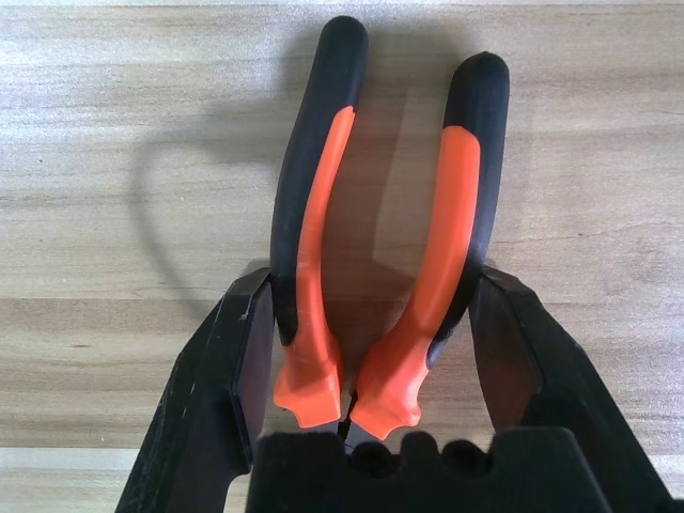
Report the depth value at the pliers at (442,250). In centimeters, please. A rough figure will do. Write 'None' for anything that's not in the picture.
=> The depth is 10cm.
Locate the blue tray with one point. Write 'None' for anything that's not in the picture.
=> None
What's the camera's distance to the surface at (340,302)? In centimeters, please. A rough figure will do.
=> It's roughly 12cm from the lens.
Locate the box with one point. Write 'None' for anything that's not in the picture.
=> None
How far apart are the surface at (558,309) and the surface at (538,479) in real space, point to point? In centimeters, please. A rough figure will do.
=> Best guess: 8cm.
